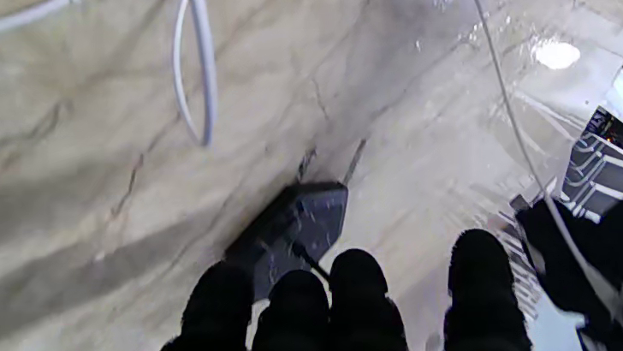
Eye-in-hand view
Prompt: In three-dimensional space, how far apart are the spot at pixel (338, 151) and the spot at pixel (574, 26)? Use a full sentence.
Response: The spot at pixel (574, 26) lies at a distance from the spot at pixel (338, 151) of about 0.370 meters.

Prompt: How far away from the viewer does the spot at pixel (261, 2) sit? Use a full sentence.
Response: In this image, the depth of the spot at pixel (261, 2) is roughly 0.187 meters.

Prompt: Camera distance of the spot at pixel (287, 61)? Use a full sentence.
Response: The depth at the spot at pixel (287, 61) is 0.218 meters.

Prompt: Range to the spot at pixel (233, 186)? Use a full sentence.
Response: The spot at pixel (233, 186) appears at a camera distance of 0.247 meters.

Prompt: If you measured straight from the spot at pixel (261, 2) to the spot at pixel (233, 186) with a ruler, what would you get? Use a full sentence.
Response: Between the spot at pixel (261, 2) and the spot at pixel (233, 186), the distance is 0.099 meters.

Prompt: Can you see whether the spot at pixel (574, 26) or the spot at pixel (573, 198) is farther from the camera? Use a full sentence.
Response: As for the spot at pixel (574, 26) and the spot at pixel (573, 198), the farther away is the spot at pixel (573, 198).

